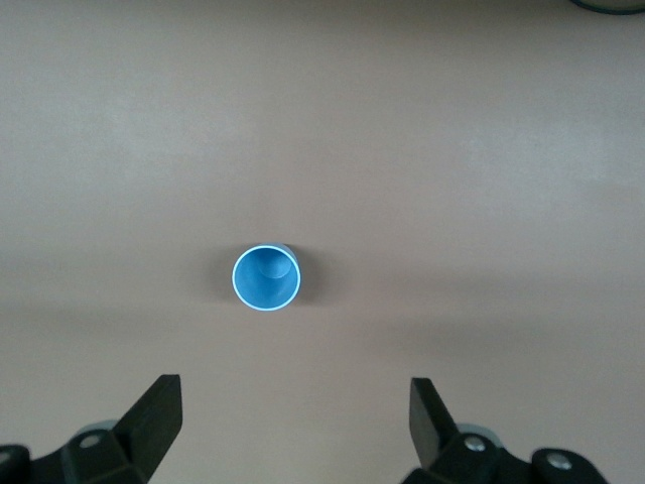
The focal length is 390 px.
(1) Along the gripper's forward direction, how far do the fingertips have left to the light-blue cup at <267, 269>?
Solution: 39.1 cm.
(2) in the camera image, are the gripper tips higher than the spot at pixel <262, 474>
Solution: Yes.
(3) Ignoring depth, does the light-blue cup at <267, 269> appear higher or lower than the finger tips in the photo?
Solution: Higher.
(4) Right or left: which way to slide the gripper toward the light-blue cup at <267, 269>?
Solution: Left.
